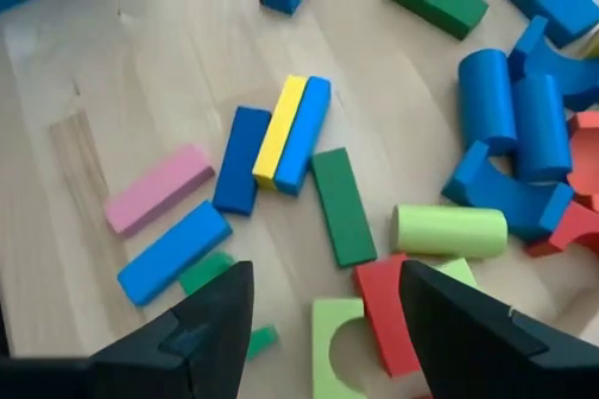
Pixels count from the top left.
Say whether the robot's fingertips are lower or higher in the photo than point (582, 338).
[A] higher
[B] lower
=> A
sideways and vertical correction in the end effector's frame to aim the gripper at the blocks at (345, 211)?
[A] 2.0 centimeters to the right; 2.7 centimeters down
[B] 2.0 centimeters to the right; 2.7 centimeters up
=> A
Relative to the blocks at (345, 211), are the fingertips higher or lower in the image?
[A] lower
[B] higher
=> A
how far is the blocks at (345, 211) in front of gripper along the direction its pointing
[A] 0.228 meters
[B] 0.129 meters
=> B
